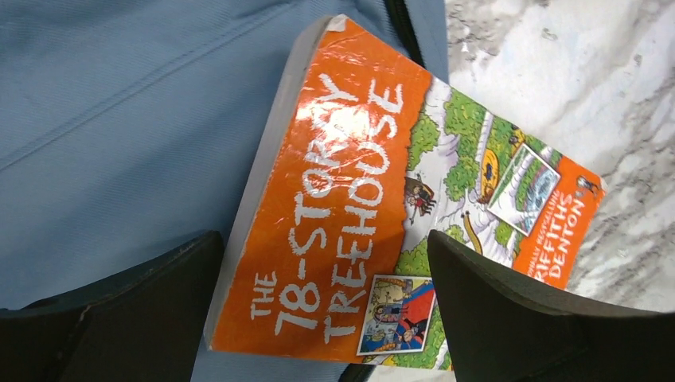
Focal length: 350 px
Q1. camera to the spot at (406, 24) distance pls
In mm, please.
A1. The camera is 166 millimetres from the spot at (406, 24).

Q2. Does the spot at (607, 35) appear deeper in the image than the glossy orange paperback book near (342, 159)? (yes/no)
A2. Yes.

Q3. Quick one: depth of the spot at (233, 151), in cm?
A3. Roughly 15.3 centimetres from the viewpoint.

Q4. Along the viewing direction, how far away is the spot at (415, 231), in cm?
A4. Its depth is about 15.5 centimetres.

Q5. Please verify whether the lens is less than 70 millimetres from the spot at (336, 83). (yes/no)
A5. No.

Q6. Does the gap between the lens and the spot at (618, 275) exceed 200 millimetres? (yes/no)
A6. Yes.

